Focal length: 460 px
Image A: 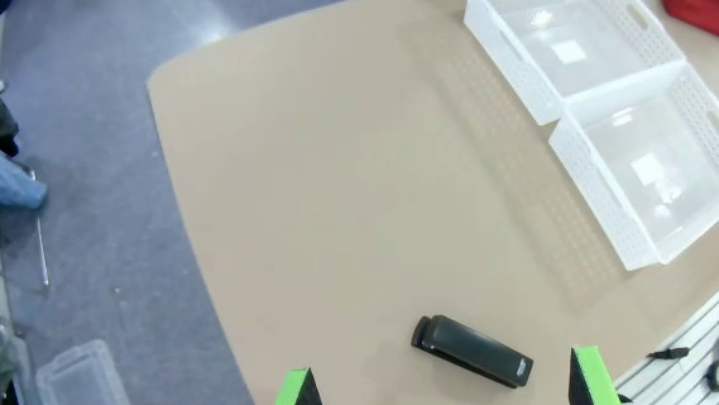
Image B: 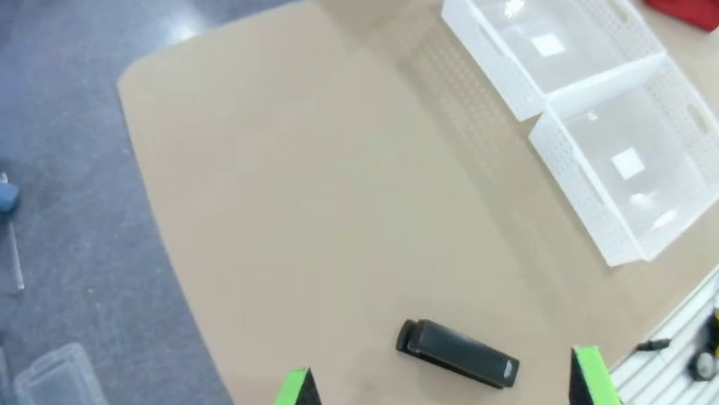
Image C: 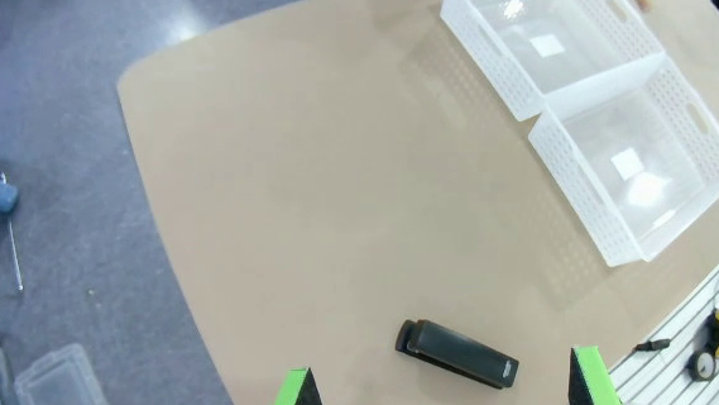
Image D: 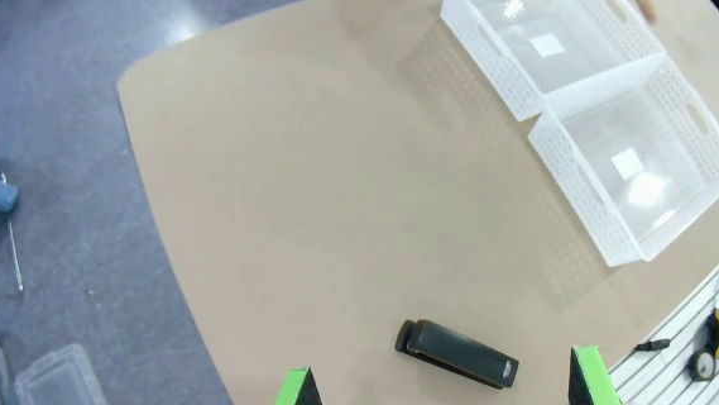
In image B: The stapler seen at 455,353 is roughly 0.035 m across.
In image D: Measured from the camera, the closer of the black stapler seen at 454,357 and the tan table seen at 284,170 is the black stapler.
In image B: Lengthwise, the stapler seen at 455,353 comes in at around 0.120 m.
